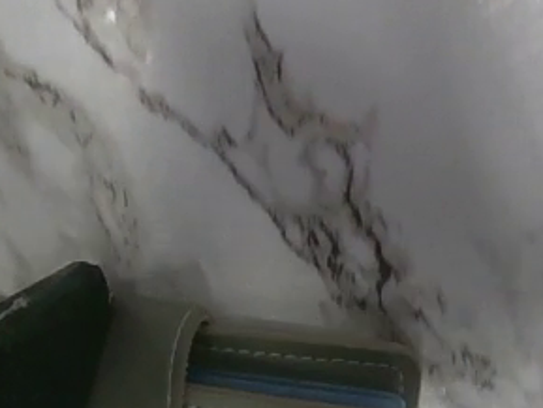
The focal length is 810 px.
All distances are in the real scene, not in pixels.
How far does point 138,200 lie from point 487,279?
67 millimetres

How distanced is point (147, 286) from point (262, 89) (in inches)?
1.77

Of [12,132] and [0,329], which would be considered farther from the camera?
[12,132]

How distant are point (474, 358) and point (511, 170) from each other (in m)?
0.038

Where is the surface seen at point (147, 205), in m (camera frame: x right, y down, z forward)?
(-0.022, 0.000, 0.156)

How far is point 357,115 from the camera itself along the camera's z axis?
144mm

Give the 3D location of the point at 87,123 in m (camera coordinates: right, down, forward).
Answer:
(-0.033, -0.015, 0.152)

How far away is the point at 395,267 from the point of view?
152 mm

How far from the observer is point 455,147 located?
0.143m

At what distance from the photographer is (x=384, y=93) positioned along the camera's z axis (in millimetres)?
142

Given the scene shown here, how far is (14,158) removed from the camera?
0.157 meters

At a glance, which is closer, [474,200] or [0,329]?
[0,329]

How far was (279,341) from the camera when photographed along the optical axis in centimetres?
15.3

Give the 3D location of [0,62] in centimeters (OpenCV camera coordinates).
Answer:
(-4.8, -2.5, 15.2)

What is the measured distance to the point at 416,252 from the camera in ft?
0.494

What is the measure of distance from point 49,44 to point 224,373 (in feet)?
0.218

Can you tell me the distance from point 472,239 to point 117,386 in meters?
0.068

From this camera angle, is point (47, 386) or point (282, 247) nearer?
point (47, 386)

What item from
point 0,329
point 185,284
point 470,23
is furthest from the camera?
point 185,284

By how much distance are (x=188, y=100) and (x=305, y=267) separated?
0.038 m

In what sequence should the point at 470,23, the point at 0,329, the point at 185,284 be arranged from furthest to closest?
1. the point at 185,284
2. the point at 470,23
3. the point at 0,329

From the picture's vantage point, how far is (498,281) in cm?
15.0

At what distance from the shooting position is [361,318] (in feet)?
0.512
